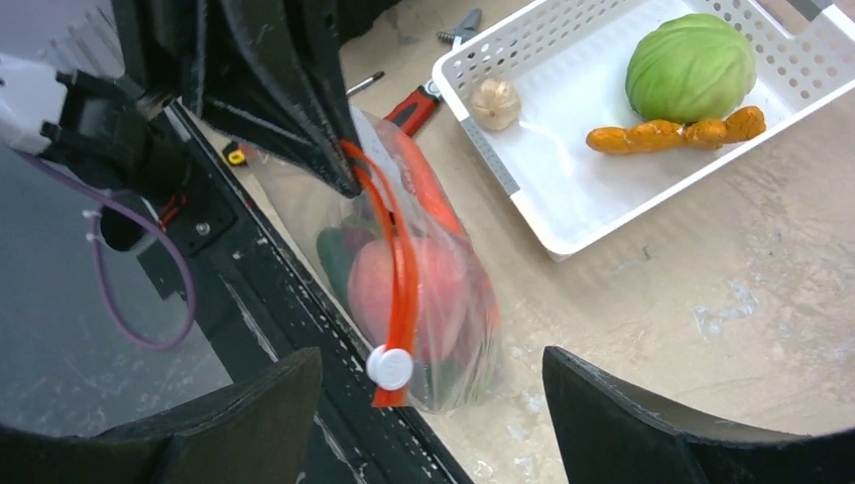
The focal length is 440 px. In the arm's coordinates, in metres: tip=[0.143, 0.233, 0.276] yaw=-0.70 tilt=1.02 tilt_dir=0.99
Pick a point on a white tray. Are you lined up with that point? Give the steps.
White tray: at (560, 47)
Where the gripper would land if lowered vertically: (483, 363)
Gap right in the image ~ 0.094 m
Gap up in the image ~ 0.317 m
Image right, in the arm's axes = (cos(yaw), sin(yaw)) = (cos(-0.70), sin(-0.70)) = (0.765, -0.644)
Image up, in the arm's axes = (-sin(yaw), cos(yaw)) = (0.644, 0.765)
Move = gap right * image right + gap up * image up = 0.094 * (0.765, -0.644) + 0.317 * (0.644, 0.765) = (0.276, 0.182) m
Goal = tip + move = (0.143, 0.233) + (0.276, 0.182) = (0.419, 0.415) m
Distance to move = sqrt(0.276**2 + 0.182**2) = 0.331 m
Lined up (within 0.02 m)? 0.331 >= 0.02, so no
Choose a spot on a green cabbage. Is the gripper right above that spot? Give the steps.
Green cabbage: at (693, 65)
Where the gripper would land if lowered vertically: (483, 363)
Gap right in the image ~ 0.183 m
Gap up in the image ~ 0.228 m
Image right, in the arm's axes = (cos(yaw), sin(yaw)) = (cos(-0.70), sin(-0.70)) = (0.765, -0.644)
Image up, in the arm's axes = (-sin(yaw), cos(yaw)) = (0.644, 0.765)
Move = gap right * image right + gap up * image up = 0.183 * (0.765, -0.644) + 0.228 * (0.644, 0.765) = (0.287, 0.057) m
Goal = tip + move = (0.143, 0.233) + (0.287, 0.057) = (0.430, 0.290) m
Distance to move = sqrt(0.287**2 + 0.057**2) = 0.293 m
Lined up (within 0.02 m)? 0.293 >= 0.02, so no
